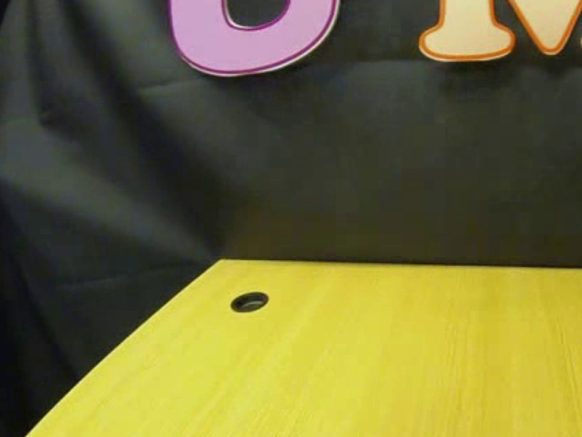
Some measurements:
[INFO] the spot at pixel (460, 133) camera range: 55.6 centimetres.
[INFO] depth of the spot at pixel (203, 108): 66.9 centimetres.
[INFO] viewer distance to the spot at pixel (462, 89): 53.1 centimetres.
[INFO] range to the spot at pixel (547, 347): 40.8 centimetres.
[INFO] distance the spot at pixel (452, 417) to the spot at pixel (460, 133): 41.3 centimetres.
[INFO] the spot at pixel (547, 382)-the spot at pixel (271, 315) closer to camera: The spot at pixel (547, 382).
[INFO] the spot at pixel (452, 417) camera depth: 34.3 centimetres.
